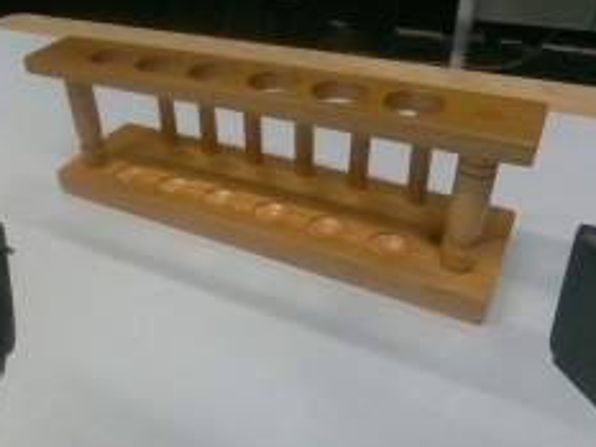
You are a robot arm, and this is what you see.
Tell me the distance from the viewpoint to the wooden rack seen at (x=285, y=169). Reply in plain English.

From the lens, the wooden rack seen at (x=285, y=169) is about 310 mm away.

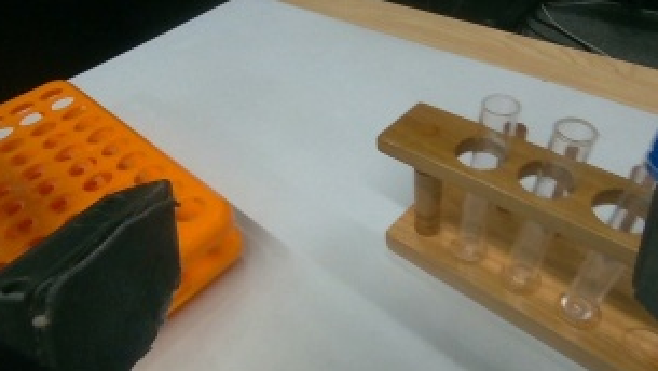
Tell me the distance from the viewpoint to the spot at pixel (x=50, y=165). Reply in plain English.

From the lens, the spot at pixel (x=50, y=165) is about 305 mm away.

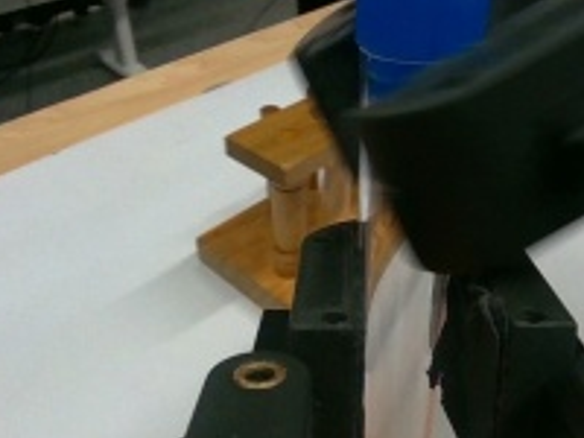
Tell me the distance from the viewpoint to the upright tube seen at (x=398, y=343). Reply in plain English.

From the lens, the upright tube seen at (x=398, y=343) is about 87 mm away.

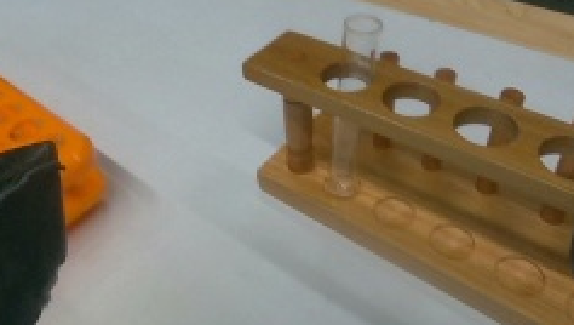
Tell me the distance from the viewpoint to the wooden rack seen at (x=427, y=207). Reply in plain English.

From the lens, the wooden rack seen at (x=427, y=207) is about 260 mm away.

